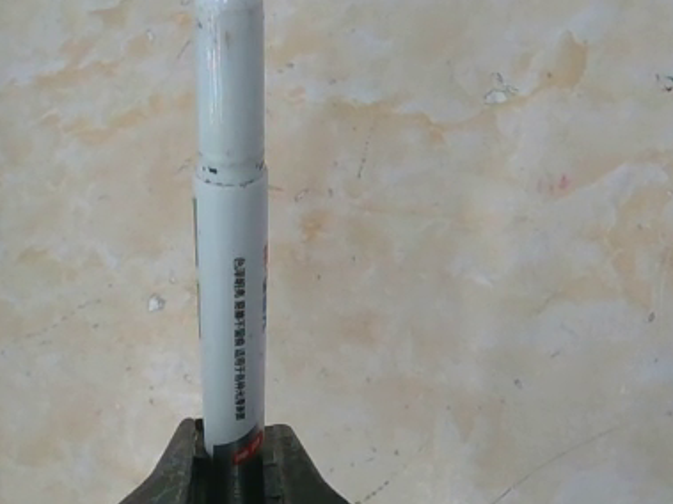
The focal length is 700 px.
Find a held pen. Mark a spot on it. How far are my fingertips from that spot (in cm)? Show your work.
Where the fingertips would meet: at (245, 440), depth ≈ 14.9 cm
Held pen: at (229, 235), depth ≈ 9.6 cm
Forward = object depth - fingertip depth = 9.6 - 14.9 = -5.3 cm
Right of the fingertips ≈ -0.1 cm
Down from the fingertips ≈ -3.5 cm
Total distance = sqrt(forward^2 + right^2 + down^2) = sqrt((-5.3)^2 + (-0.1)^2 + (-3.5)^2) = 6.4 cm
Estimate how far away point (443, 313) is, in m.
0.27
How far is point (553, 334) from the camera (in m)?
0.26
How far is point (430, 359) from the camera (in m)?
0.27
